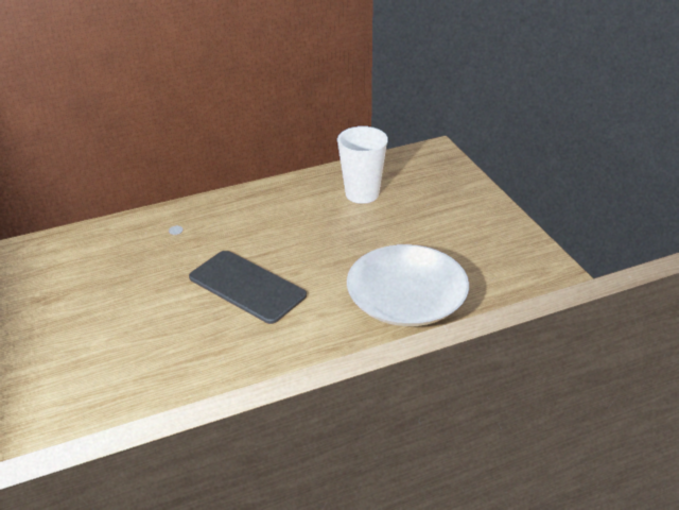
Q1. How far is the bowl @ (x=407, y=285) from where the picture was taken in centimeters?
A1. 112.0 centimetres.

Q2. Looking at this photo, what's the depth of the cup @ (x=362, y=163) in centimeters?
A2. 122.3 centimetres.

Q3. How far do you reckon the bowl @ (x=407, y=285) is from the phone @ (x=248, y=286) in centimeters?
A3. 20.9 centimetres.

Q4. How far does the phone @ (x=248, y=286) lie from the point of view of this shot in centimeters?
A4. 111.6 centimetres.

Q5. Pixel (x=42, y=84) — depth in centimeters?
A5. 144.3 centimetres.

